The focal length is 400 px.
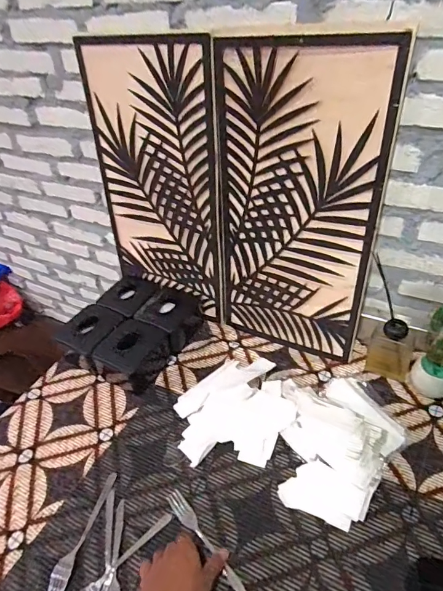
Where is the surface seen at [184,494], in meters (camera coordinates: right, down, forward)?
(-0.063, 0.340, 0.685)

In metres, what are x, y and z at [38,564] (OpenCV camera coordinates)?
(-0.282, 0.414, 0.615)

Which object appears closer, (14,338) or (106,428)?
(106,428)

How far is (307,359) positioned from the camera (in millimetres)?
893

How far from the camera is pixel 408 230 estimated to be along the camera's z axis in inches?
28.48

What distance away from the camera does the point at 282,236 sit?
2.607ft

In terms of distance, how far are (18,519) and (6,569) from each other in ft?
0.251

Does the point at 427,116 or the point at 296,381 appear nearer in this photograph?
the point at 427,116

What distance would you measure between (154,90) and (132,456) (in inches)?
27.04

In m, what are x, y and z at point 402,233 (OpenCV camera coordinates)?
(0.330, -0.113, 0.732)

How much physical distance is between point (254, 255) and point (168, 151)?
0.277 meters

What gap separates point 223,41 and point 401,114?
310mm

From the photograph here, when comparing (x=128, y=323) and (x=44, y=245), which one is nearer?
(x=128, y=323)

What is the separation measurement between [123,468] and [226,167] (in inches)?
23.45

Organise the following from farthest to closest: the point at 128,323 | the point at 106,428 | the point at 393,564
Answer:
the point at 128,323
the point at 106,428
the point at 393,564

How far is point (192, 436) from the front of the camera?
0.753 metres

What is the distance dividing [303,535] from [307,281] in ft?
1.477

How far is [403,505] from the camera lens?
0.639m

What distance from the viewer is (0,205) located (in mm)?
1434

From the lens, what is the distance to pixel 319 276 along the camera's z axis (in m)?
0.807

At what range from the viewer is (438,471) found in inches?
26.83

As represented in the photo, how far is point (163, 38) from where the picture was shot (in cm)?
70.1

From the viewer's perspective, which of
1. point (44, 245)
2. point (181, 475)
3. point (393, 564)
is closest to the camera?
point (393, 564)
